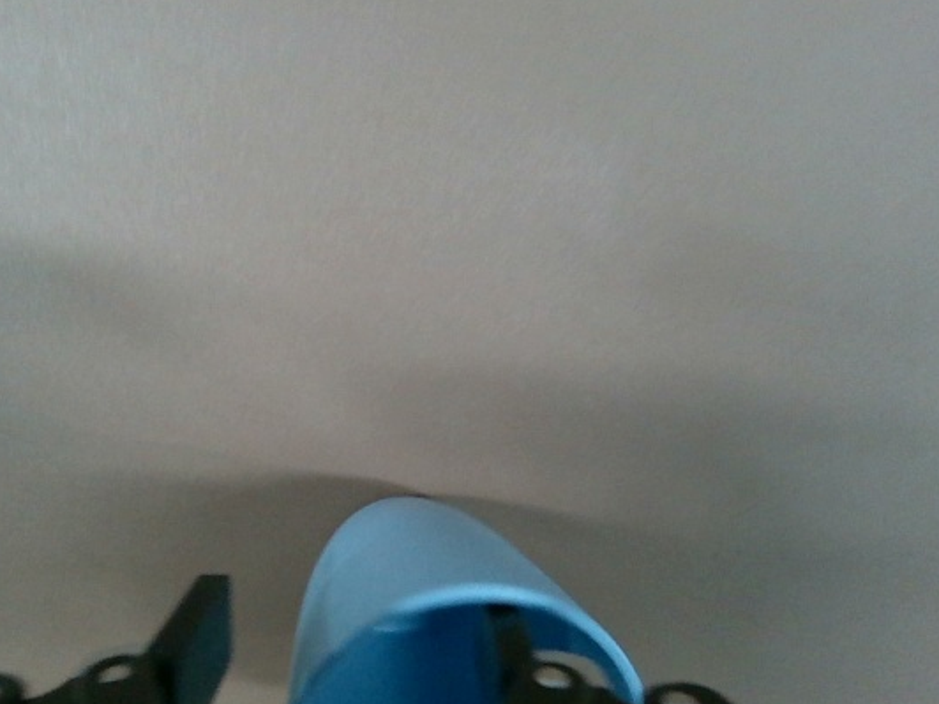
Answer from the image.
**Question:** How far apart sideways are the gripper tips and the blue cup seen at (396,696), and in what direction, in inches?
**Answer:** Looks like 0.4 inches right.

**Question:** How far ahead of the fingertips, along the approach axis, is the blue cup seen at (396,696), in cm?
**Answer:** I'd say 4.6 centimeters.

